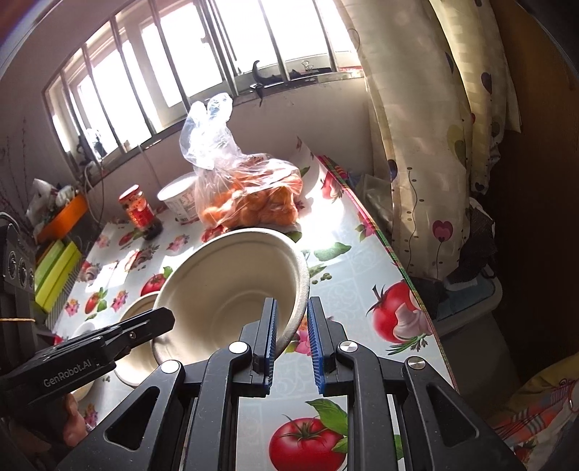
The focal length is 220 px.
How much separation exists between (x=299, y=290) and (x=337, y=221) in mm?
229

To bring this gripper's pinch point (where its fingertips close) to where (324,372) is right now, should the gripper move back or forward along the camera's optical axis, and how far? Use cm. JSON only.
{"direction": "back", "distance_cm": 5.8}

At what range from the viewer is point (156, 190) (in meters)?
0.625

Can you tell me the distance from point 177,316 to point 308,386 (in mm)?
136

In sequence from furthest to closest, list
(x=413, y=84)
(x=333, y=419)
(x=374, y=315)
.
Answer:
1. (x=413, y=84)
2. (x=374, y=315)
3. (x=333, y=419)

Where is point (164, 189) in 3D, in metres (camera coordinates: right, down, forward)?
(-0.304, -0.140, 0.472)

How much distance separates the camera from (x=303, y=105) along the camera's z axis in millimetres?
507

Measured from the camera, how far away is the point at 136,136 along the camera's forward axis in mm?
530

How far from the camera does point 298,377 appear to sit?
0.629ft

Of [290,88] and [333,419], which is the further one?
[290,88]

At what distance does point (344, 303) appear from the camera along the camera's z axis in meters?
0.240

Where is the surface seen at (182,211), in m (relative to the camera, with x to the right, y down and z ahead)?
(-0.244, -0.082, 0.466)

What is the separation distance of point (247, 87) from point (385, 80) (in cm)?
39.3

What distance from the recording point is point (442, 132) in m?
0.260

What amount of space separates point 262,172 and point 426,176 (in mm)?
301

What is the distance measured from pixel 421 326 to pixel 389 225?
12.67 inches

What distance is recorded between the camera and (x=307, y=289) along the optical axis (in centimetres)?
12.6

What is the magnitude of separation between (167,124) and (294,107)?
1.341ft

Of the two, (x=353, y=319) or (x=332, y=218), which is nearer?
(x=353, y=319)

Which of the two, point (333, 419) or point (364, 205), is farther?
point (364, 205)

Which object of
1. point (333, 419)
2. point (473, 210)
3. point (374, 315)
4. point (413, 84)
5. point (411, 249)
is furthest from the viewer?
point (473, 210)

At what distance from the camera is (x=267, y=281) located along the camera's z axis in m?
0.179

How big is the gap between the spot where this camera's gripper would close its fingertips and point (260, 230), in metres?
0.070

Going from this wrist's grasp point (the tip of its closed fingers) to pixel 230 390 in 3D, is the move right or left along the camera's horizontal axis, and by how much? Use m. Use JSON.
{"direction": "left", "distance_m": 0.020}

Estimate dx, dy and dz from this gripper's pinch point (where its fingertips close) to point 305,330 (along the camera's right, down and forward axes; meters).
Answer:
(0.017, 0.054, 0.098)

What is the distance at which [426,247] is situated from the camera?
0.376 m

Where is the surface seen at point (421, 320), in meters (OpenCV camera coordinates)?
(0.131, 0.072, 0.183)
